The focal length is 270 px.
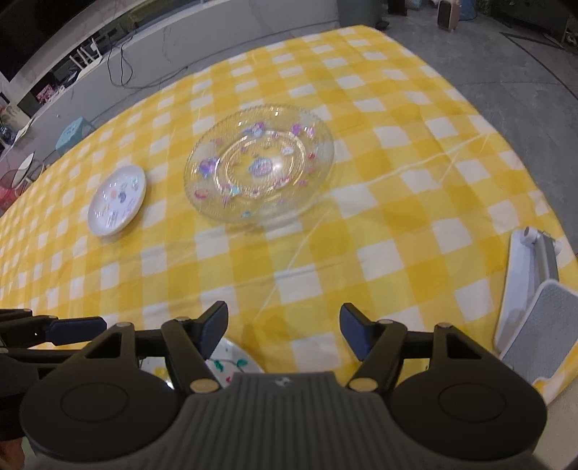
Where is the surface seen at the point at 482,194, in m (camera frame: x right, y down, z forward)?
(0.183, -0.046, 0.199)

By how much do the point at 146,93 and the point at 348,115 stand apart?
1.507 m

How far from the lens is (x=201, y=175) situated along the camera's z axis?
26.2 cm

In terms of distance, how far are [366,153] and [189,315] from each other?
218mm

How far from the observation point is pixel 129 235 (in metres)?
0.265

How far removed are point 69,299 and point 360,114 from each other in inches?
16.06

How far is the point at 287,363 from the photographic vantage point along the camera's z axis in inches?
7.22

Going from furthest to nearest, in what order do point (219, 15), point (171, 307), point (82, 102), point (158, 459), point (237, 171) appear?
point (82, 102)
point (219, 15)
point (237, 171)
point (171, 307)
point (158, 459)

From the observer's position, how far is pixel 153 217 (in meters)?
0.266

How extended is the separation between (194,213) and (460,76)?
1.281m

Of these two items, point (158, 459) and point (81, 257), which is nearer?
point (158, 459)

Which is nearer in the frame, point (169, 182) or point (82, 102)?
point (169, 182)

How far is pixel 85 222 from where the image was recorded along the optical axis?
296 mm

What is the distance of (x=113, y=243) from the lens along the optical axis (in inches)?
10.48

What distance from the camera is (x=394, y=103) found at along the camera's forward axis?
0.263m

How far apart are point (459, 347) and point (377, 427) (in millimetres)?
48

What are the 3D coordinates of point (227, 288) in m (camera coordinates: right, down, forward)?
(-0.048, 0.037, 0.217)

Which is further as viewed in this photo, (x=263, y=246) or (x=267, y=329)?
(x=263, y=246)

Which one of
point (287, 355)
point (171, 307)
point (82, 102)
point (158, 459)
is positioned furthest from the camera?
point (82, 102)

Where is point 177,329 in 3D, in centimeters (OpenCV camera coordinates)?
(-3.7, 3.0, 8.6)

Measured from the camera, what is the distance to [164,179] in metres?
0.286

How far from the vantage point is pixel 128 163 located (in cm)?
32.0

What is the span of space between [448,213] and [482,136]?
12.6 cm
